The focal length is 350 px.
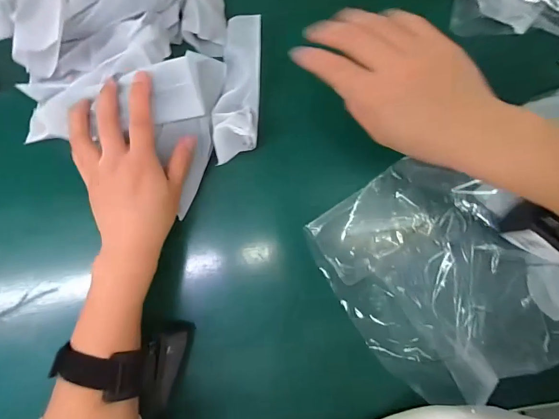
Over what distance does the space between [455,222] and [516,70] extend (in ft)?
0.638

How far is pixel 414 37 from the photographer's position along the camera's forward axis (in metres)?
0.233

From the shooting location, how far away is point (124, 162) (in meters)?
0.290

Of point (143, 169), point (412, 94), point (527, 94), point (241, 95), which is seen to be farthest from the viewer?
point (527, 94)

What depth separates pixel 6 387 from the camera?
0.428 meters

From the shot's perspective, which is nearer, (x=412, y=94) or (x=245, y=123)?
(x=412, y=94)

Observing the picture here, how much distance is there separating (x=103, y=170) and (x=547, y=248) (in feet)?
1.156

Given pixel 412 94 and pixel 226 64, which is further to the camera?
pixel 226 64

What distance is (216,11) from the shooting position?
33.5 cm

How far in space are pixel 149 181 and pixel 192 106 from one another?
0.248ft

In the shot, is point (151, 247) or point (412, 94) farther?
point (151, 247)

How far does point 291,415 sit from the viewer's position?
398mm

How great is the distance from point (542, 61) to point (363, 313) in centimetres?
31.5

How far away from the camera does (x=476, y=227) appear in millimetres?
342

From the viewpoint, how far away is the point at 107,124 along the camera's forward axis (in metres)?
0.298

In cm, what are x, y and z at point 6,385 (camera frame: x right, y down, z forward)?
(-33.5, 21.3, 42.7)

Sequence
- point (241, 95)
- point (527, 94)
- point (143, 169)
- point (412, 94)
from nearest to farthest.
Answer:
point (412, 94) < point (143, 169) < point (241, 95) < point (527, 94)

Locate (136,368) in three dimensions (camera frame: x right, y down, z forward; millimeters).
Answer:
(-122, 132, 298)

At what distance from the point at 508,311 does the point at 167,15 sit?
0.423 m

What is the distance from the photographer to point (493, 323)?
0.332 m

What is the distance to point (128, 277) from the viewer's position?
286 mm

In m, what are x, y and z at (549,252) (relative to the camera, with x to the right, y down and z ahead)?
(0.196, 0.030, 0.270)

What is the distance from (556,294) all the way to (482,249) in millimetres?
63
